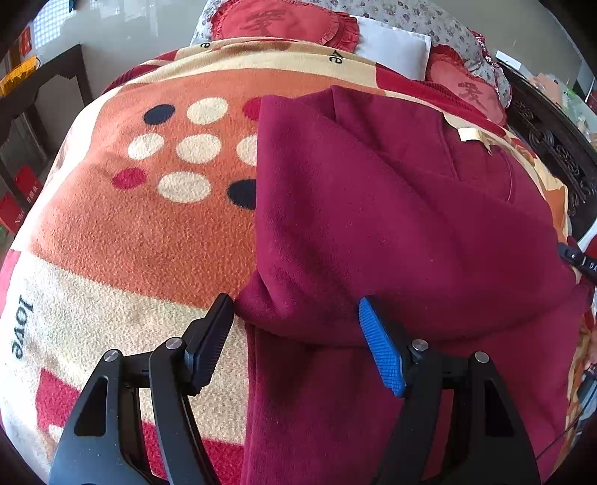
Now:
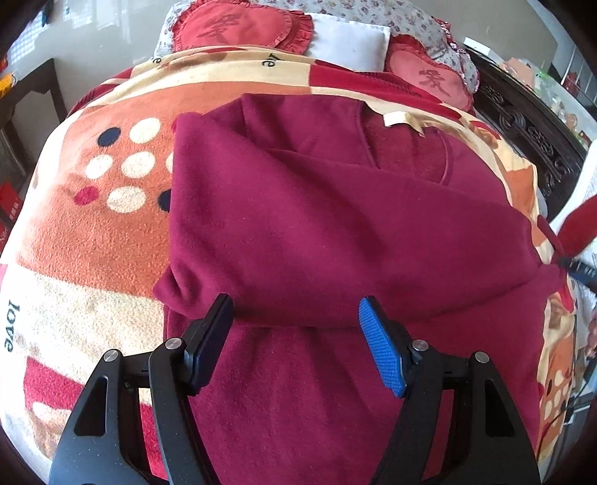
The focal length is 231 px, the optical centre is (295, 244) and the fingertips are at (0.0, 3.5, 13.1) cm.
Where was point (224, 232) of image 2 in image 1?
[330, 237]
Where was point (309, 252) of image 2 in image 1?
[414, 263]
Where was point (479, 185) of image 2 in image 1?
[534, 205]
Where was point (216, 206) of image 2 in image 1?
[319, 206]
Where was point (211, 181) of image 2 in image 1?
[311, 176]
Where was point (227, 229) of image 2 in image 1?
[333, 234]
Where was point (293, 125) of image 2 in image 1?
[383, 127]
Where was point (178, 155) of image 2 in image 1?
[267, 141]
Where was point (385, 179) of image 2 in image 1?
[468, 194]
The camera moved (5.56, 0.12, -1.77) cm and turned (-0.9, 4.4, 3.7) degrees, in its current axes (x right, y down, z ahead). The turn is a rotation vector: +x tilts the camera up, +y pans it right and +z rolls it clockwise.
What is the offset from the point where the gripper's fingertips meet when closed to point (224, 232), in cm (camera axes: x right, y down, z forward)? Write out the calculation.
Same point in image 1: (330, 237)
Lens distortion: small
Corrected for the turn = (330, 237) rotated by (0.9, -4.4, -3.7) degrees = (311, 232)
Parallax in x = 311 - 224 = 87 px
Pixels from centre = 311 - 295 = 16 px
Depth = (focal length * move right - pixels from centre * move ahead) / parallax = (231 * 5.56 - 16 * (-1.77)) / 87 = (1284.36 - (-28.32)) / 87 = 1312.68 / 87 = 15.1 cm
Right of the camera ≈ -4.8 cm
Down from the camera ≈ -0.8 cm
From the fingertips = (right, down, depth) - fingertips = (-4.8, -0.8, 15.1) - (0.0, 3.5, 13.1) = (-4.8, -4.3, 2.0) cm
Between the fingers? no
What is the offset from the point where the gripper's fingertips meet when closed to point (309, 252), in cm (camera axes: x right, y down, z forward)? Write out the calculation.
Same point in image 1: (414, 263)
Lens distortion: too large to triangulate
Estimated depth ≈ 14.6 cm
Right of the camera = (x - centre x) * depth / focal length = (309 - 295) * 14.6 / 231 = 0.9 cm
Down from the camera = (y - centre y) * depth / focal length = (252 - 244) * 14.6 / 231 = 0.5 cm
From the fingertips = (right, down, depth) - fingertips = (0.9, 0.5, 14.6) - (0.0, 3.5, 13.1) = (0.9, -3.0, 1.5) cm
Between the fingers? no
